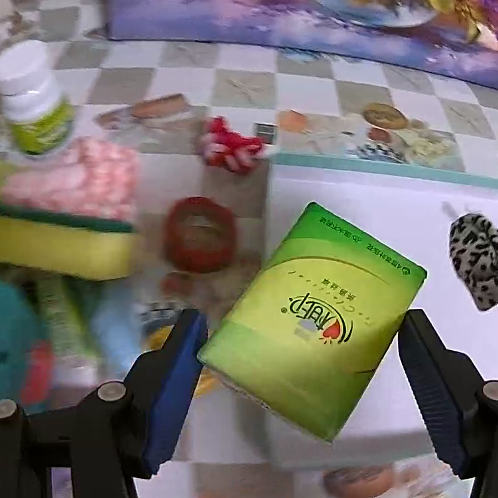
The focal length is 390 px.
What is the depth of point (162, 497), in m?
0.186
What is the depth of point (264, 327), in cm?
10.5
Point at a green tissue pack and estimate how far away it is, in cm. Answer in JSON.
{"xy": [302, 342], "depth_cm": 10.4}
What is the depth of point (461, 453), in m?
0.062
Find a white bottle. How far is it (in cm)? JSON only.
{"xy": [38, 111], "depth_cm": 24.6}
